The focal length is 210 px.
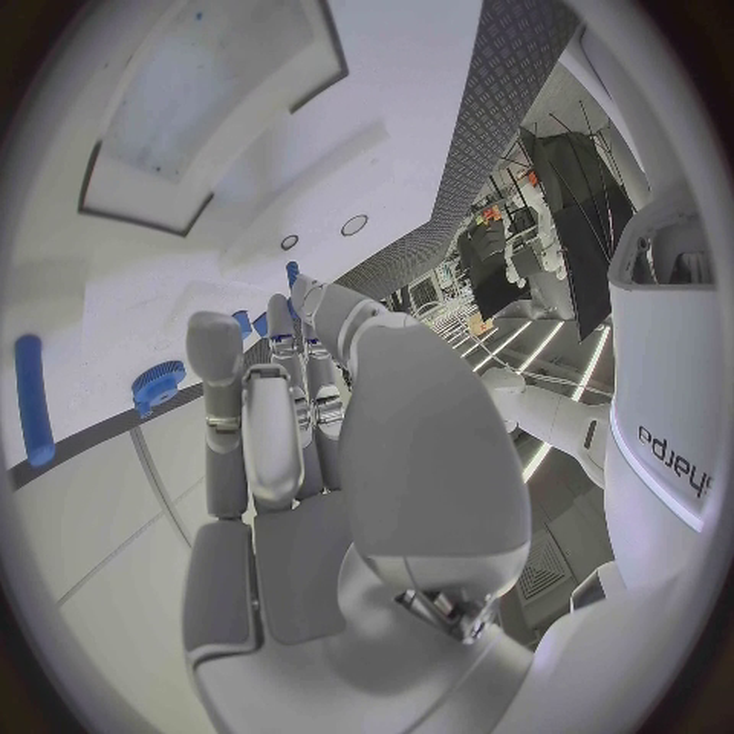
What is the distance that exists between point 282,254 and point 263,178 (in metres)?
0.061

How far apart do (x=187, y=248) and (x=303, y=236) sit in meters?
0.070

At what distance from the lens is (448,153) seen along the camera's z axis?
111 millimetres

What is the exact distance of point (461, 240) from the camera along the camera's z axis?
151.9cm

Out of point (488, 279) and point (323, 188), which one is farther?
point (488, 279)

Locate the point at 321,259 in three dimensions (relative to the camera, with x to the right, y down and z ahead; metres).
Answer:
(-0.032, -0.072, 0.162)

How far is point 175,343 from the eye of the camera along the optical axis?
128 mm

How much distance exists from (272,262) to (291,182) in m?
0.060

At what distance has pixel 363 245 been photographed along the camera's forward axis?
0.178 metres

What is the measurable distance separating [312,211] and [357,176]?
0.029 m

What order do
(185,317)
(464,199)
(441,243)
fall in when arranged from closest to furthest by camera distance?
1. (185,317)
2. (464,199)
3. (441,243)

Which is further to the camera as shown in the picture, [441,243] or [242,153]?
[441,243]

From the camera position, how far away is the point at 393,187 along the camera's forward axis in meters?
0.117

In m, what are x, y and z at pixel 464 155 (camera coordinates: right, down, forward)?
(0.082, -0.133, 0.117)

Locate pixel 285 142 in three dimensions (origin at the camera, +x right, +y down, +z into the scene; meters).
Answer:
(-0.027, -0.065, 0.055)

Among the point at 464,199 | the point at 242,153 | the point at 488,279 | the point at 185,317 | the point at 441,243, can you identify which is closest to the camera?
the point at 242,153

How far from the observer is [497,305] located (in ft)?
7.002

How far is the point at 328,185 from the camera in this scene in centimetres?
8.9

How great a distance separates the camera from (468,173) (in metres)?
0.144

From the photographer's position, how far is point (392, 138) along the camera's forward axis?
3.03 inches

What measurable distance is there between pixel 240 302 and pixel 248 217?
0.270 feet

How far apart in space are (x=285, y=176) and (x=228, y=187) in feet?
0.078
